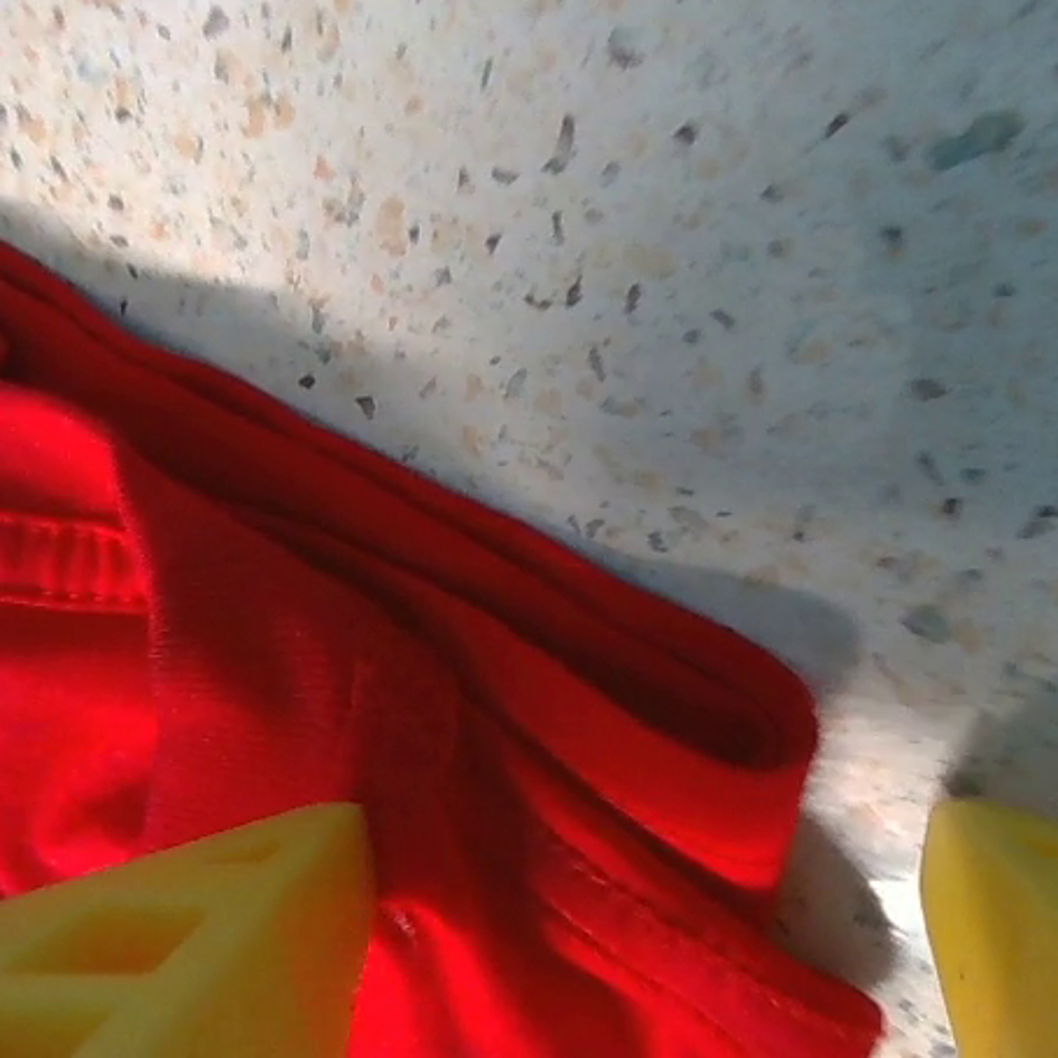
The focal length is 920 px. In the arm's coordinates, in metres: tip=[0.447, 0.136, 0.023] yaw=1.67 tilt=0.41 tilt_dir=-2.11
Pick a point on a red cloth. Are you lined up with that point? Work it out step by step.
Red cloth: pixel (180, 616)
Spot straight below the gripper: (665, 815)
Error right in the image ≈ -0.046 m
Error up in the image ≈ 0.024 m
Image right, in the arm's axes = (cos(yaw), sin(yaw)) = (cos(1.67), sin(1.67)) = (-0.099, 0.995)
Image up, in the arm's axes = (-sin(yaw), cos(yaw)) = (-0.995, -0.099)
Move = error right · image right + error up · image up = -0.046 · (-0.099, 0.995) + 0.024 · (-0.995, -0.099) = (-0.019, -0.048) m
Target = tip + move = (0.447, 0.136) + (-0.019, -0.048) = (0.428, 0.088) m
Distance to move = √((-0.019)² + (-0.048)²) = 0.052 m
Lined up (within 0.02 m)? 0.052 ≥ 0.02, so no
